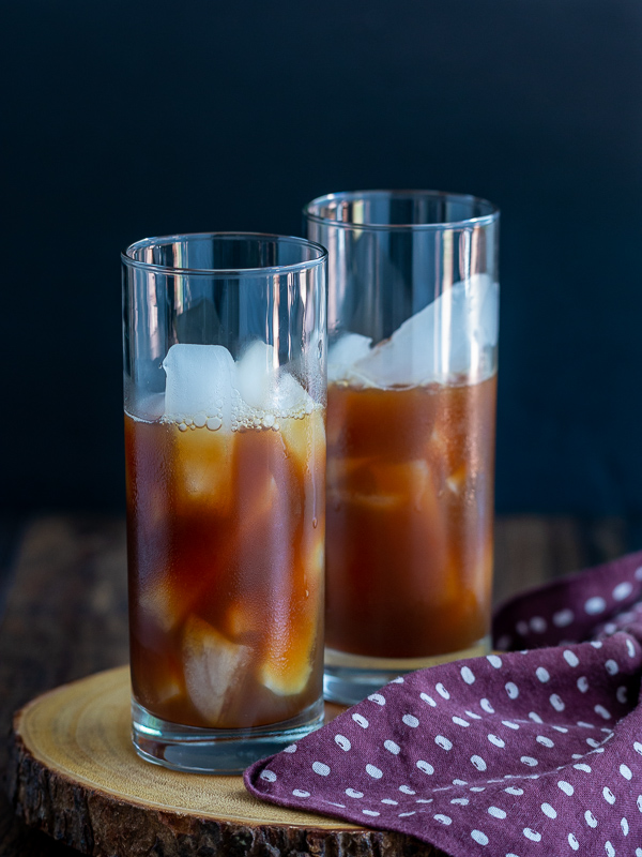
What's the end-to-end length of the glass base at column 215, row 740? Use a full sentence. The length of the glass base at column 215, row 740 is about 5.9 centimeters.
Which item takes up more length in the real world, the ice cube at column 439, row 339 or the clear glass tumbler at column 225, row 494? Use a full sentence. Setting the ice cube at column 439, row 339 against the clear glass tumbler at column 225, row 494, the bigger one is the clear glass tumbler.
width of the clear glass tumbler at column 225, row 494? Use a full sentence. The width across the clear glass tumbler at column 225, row 494 works out to 5.8 centimeters.
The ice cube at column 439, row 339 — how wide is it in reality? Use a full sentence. The true width of the ice cube at column 439, row 339 is 2.9 centimeters.
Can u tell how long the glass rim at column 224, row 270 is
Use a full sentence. The true length of the glass rim at column 224, row 270, not its pixel size, is 6.1 centimeters.
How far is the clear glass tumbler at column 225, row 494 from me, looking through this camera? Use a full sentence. Seen from the camera, the clear glass tumbler at column 225, row 494 lies at a depth of 52.2 centimeters.
